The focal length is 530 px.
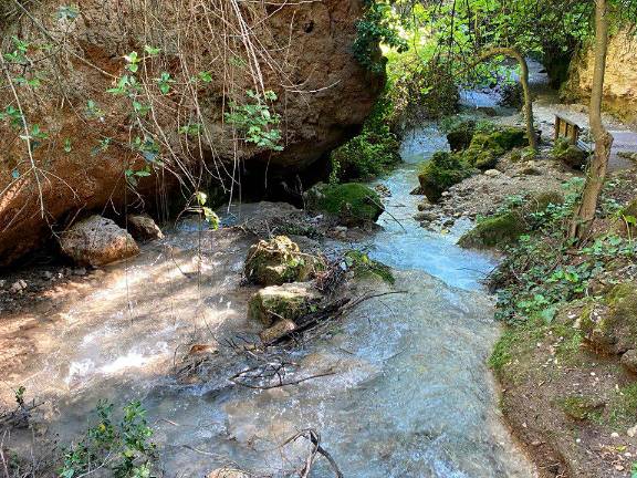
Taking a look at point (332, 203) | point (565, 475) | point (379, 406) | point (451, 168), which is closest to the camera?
point (565, 475)

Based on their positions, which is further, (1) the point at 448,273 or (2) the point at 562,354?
(1) the point at 448,273

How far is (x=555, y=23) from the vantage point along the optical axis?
30.4 feet

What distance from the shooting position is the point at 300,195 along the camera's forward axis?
9.69 m

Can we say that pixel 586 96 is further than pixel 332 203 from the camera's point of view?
Yes

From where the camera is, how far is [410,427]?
12.6ft

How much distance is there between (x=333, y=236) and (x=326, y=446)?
4.42m

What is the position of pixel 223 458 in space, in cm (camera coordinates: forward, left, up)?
(356, 64, -149)

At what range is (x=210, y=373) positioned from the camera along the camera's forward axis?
14.5 feet

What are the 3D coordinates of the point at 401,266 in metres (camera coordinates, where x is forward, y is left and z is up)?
(7.06, -1.11, -0.36)

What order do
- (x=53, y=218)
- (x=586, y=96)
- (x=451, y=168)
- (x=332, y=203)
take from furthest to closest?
(x=586, y=96) → (x=451, y=168) → (x=332, y=203) → (x=53, y=218)

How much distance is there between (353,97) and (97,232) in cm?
477

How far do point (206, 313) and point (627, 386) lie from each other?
3.76m

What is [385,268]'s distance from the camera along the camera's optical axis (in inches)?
246

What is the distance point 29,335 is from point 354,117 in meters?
6.30

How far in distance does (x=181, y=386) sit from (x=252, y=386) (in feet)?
1.95

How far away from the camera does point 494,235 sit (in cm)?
725

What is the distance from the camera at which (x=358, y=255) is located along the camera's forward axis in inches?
248

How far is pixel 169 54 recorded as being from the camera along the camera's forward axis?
5838 mm

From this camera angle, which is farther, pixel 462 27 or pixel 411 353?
pixel 462 27

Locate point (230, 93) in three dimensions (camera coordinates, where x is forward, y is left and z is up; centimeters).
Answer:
(354, 60, 98)

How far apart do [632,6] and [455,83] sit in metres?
3.33

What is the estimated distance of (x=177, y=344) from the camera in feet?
16.1
